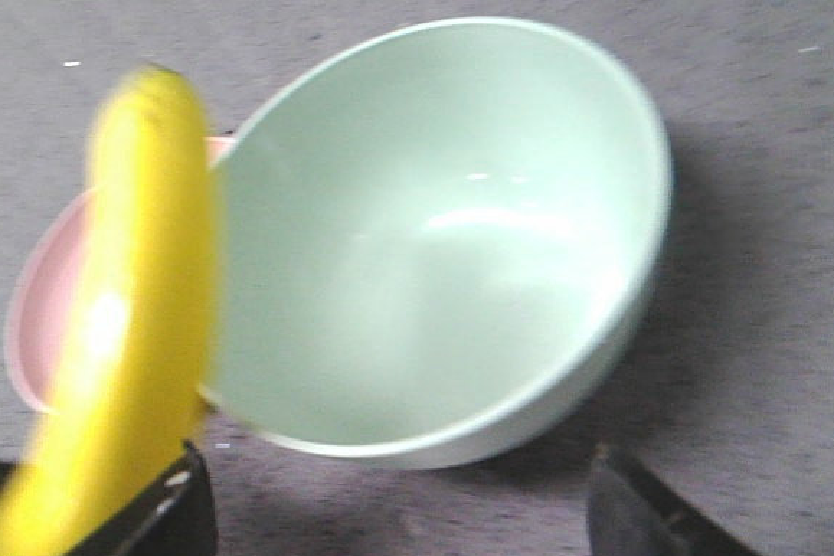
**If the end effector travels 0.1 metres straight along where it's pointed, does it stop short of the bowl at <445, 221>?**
Yes.

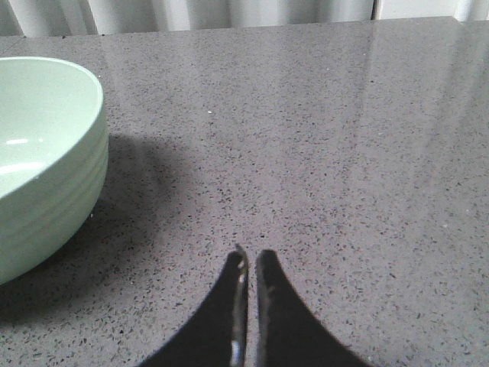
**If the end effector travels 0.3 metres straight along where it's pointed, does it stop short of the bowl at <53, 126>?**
No.

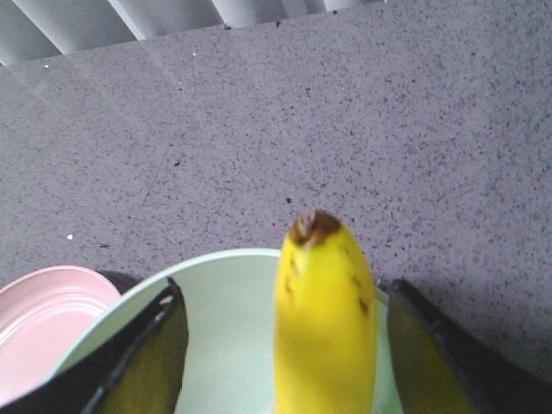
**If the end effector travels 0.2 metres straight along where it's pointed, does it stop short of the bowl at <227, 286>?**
No.

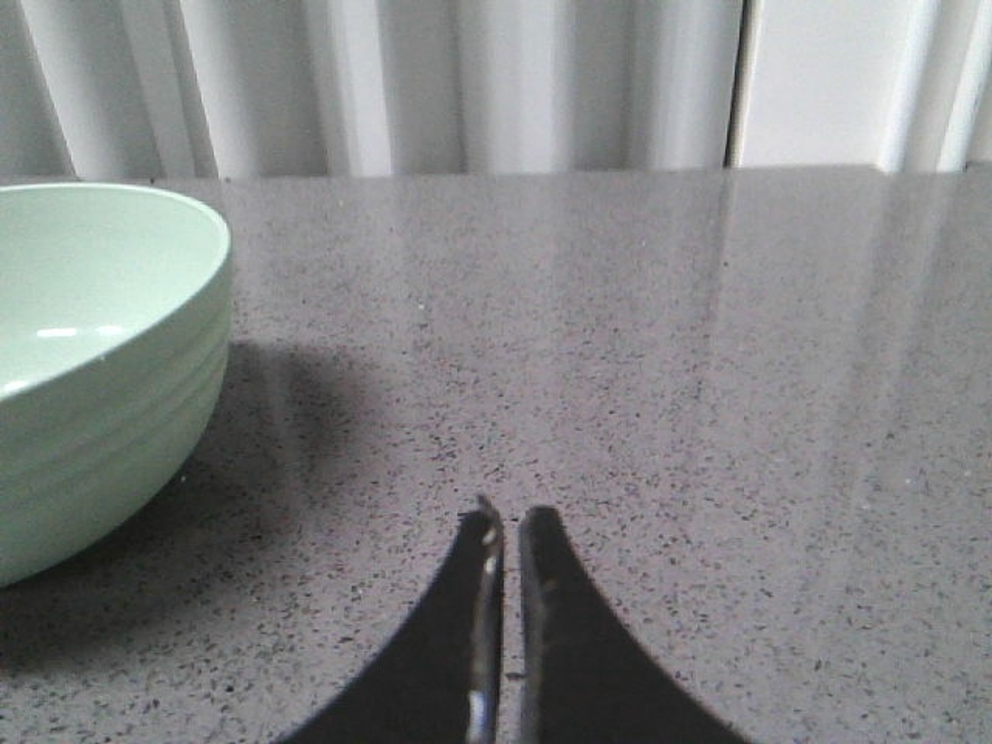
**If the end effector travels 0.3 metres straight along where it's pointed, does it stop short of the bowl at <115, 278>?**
No.

